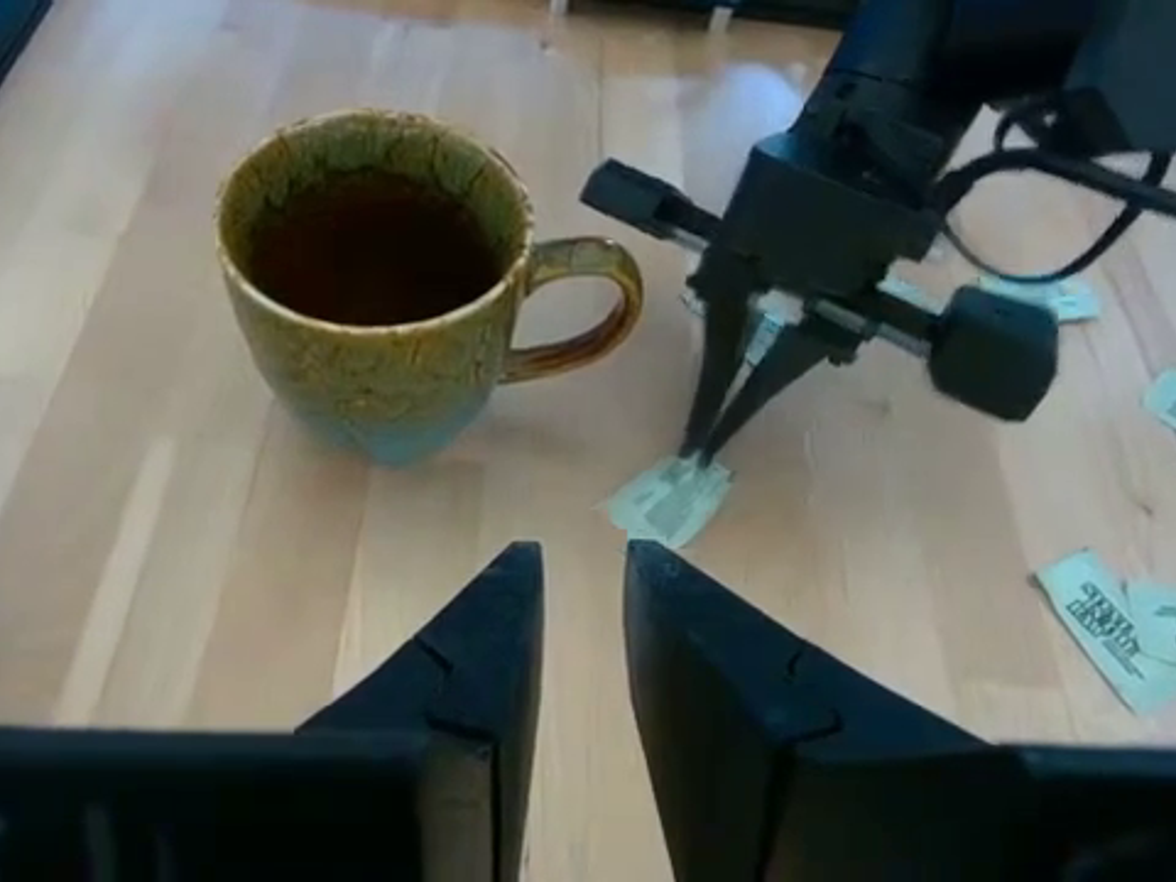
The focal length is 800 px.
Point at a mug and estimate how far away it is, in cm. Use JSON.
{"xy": [383, 380], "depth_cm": 24.8}
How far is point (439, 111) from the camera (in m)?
0.455
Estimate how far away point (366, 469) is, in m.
0.334
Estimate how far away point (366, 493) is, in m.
0.328
